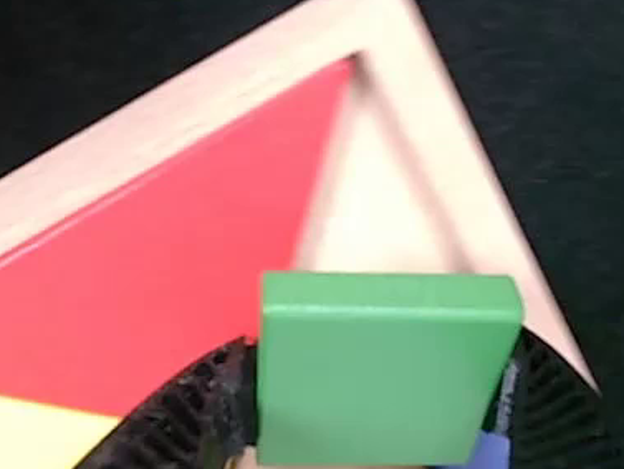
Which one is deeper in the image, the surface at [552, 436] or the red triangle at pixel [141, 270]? The red triangle at pixel [141, 270].
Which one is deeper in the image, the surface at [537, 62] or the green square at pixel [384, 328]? The surface at [537, 62].
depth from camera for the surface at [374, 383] 12.0 cm.
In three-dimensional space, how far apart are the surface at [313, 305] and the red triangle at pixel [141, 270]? 3.7 cm.
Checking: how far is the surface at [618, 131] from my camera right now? 14.2 cm.
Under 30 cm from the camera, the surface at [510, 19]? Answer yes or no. Yes.
